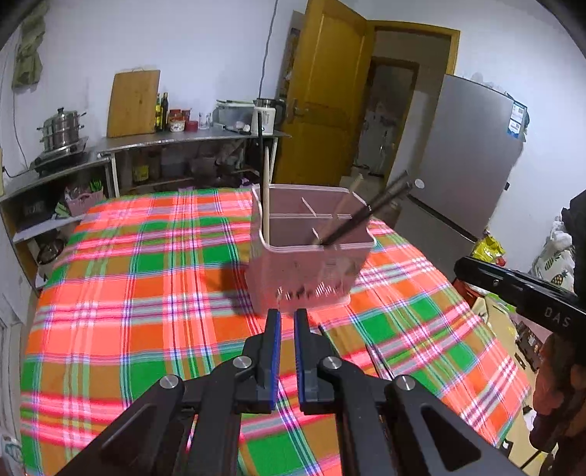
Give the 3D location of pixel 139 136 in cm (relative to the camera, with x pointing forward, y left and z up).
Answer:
(109.4, 89.2, 61.4)

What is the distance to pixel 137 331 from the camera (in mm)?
224

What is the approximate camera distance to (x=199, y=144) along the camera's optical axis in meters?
1.48

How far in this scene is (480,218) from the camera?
922mm

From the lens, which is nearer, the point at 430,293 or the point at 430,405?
the point at 430,405

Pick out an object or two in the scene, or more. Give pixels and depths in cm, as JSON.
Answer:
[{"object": "pink caddy", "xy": [312, 250], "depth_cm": 25.4}, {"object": "wooden chopstick", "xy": [266, 192], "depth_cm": 24.7}, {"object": "plaid tablecloth", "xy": [138, 293], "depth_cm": 26.9}, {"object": "dark chopsticks", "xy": [370, 212], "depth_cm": 22.9}]

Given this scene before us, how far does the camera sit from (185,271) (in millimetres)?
323

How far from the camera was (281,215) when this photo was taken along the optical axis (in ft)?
0.91

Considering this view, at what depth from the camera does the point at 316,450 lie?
0.16m

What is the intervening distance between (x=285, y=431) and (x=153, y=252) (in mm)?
322

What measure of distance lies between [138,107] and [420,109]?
2.96 metres

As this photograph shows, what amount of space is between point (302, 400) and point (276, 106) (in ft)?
5.12

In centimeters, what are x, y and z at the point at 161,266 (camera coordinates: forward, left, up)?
(32.0, 20.0, -4.1)

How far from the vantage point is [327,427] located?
0.598ft

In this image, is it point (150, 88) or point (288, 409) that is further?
point (150, 88)

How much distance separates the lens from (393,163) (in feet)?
9.57

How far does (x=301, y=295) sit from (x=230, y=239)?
171 millimetres

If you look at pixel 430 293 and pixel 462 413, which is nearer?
pixel 462 413
